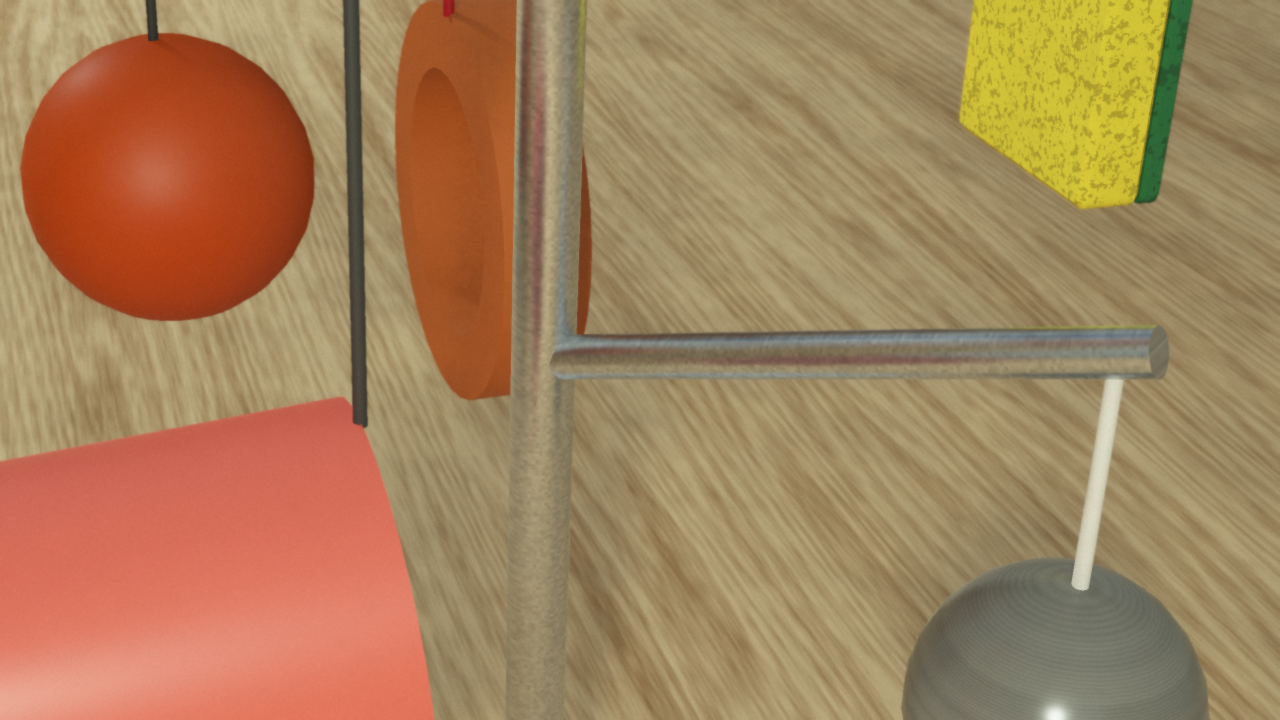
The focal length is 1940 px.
<question>What's the range from the camera to the spot at pixel 518,101? Report lengths in m.</question>
<answer>about 0.45 m</answer>
<question>what depth is the spot at pixel 199,25 at
Report lengths in m.</question>
<answer>about 1.43 m</answer>
<question>Tell me how far into the scene the ball at 167,177 sits, measured from the camera. Report lengths in m.</question>
<answer>about 0.42 m</answer>
<question>How far is the spot at pixel 538,590 from where the picture was taken? Report lengths in m.</question>
<answer>about 0.50 m</answer>
<question>Need depth of the spot at pixel 1184,151 from the camera. Report lengths in m.</question>
<answer>about 1.27 m</answer>
<question>For this image, determine the depth of the spot at pixel 1239,223. Report lengths in m.</question>
<answer>about 1.16 m</answer>
<question>the depth at the spot at pixel 3,2? Report lengths in m.</question>
<answer>about 1.47 m</answer>
